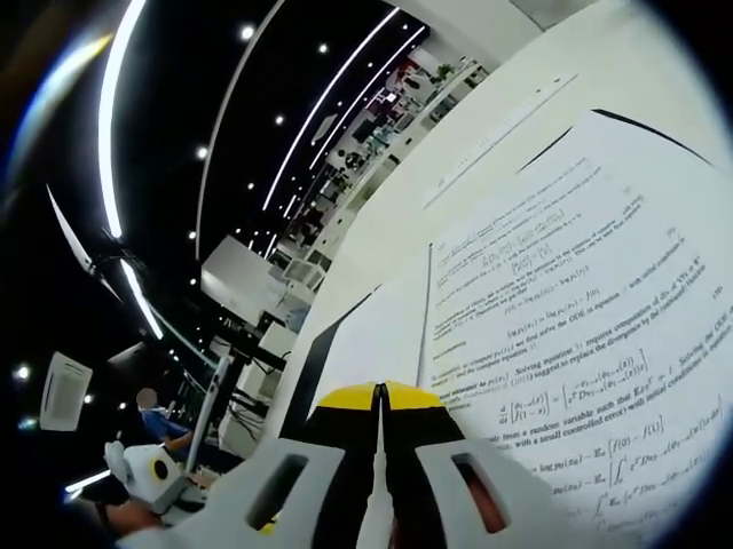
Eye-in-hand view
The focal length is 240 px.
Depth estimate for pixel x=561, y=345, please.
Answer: ~7.1cm
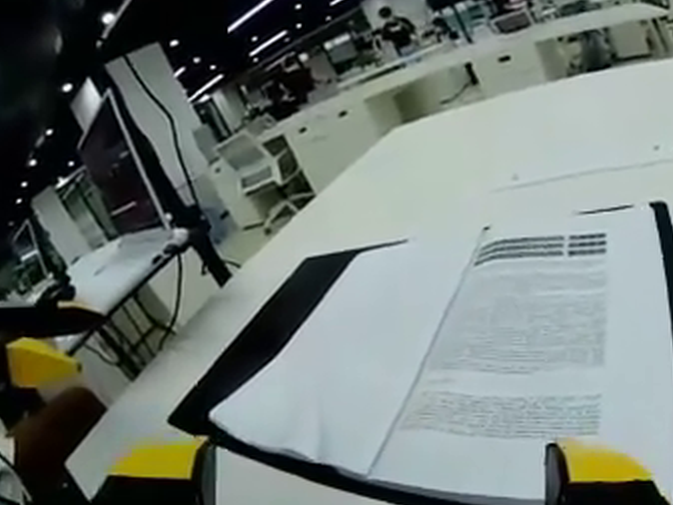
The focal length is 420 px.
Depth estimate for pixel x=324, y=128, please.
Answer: ~282.5cm
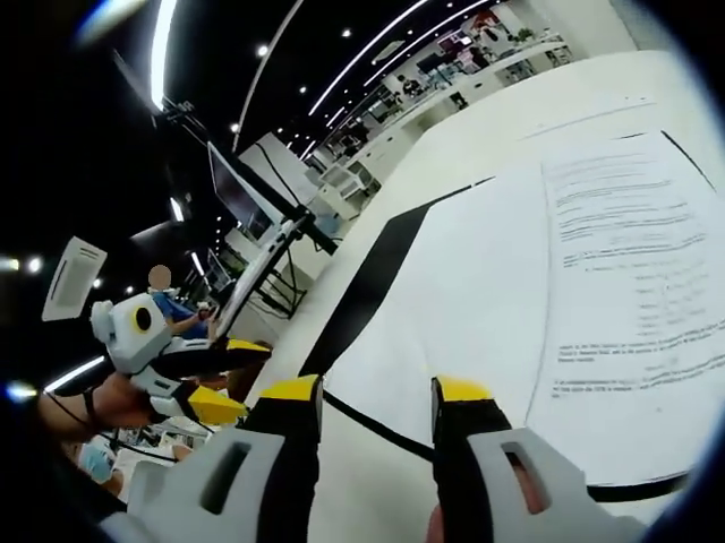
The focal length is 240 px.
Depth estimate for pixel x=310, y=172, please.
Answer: ~353.1cm
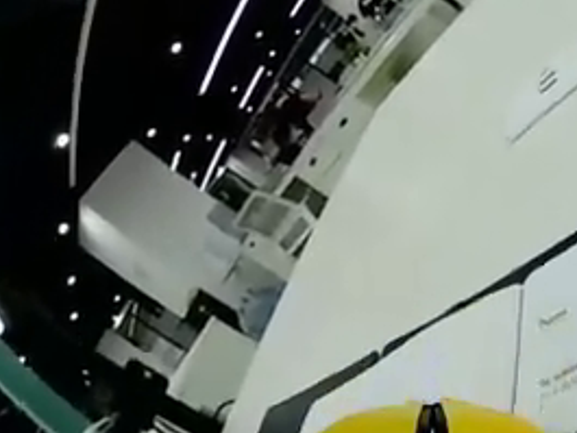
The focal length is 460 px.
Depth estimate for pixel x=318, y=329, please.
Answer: ~38.8cm
